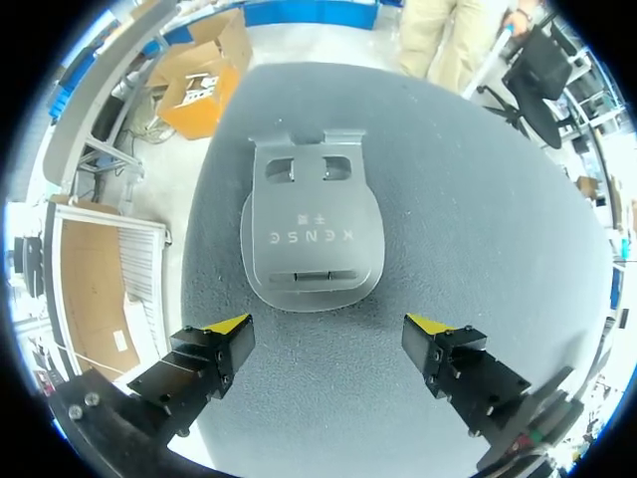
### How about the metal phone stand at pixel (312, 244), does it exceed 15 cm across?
no

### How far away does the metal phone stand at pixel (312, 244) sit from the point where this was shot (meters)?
~0.102 m

